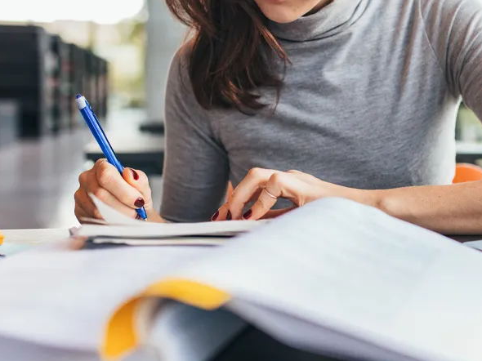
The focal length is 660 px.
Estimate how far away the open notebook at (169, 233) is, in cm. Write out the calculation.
Edge pixels: (89, 196), (267, 221)
True span: about 15.1 cm
Span in the image = sqrt((267 - 89)^2 + (221 - 196)^2) = 180 px
Depth = focal length * true span / span in the image = 660 * 15.1 / 180 = 55.4 cm
